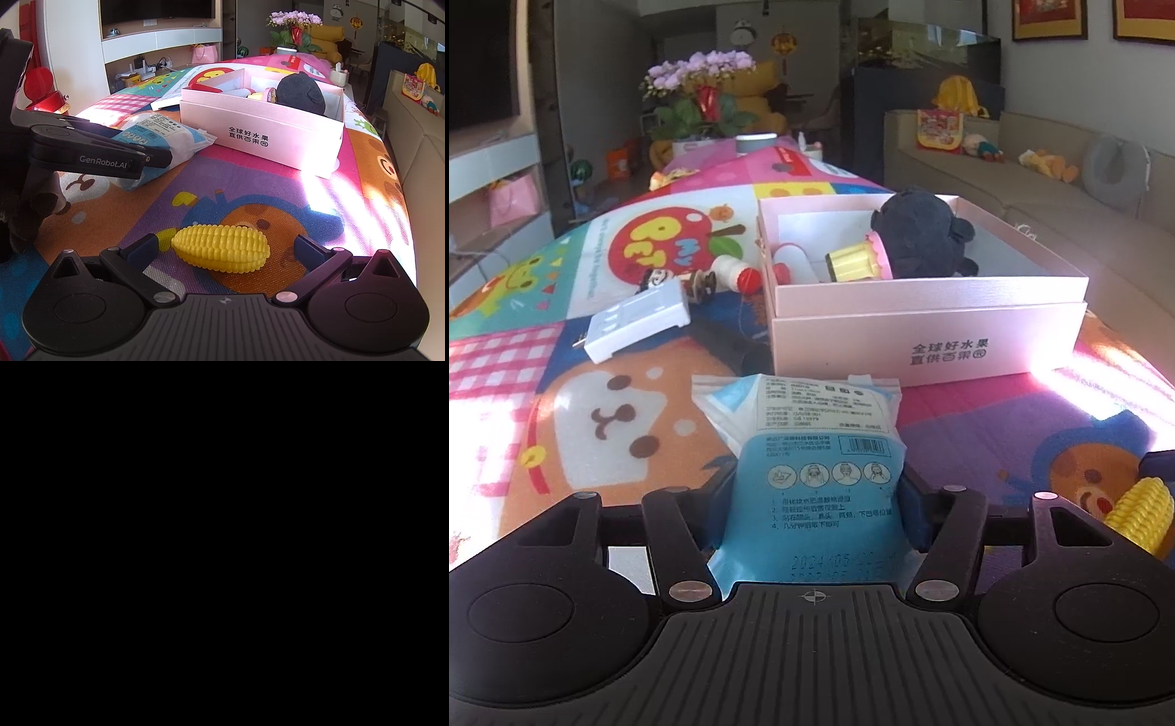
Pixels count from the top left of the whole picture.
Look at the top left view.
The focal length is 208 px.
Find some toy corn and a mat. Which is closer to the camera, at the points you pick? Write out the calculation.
Toy corn: at (222, 247), depth: about 12.1 cm
Mat: at (361, 222), depth: about 16.5 cm
Comparison: 12.1 < 16.5
Closer: toy corn
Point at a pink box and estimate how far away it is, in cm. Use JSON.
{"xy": [278, 139], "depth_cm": 21.1}
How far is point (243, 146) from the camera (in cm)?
24.1
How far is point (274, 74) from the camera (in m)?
0.338
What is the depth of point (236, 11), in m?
2.220
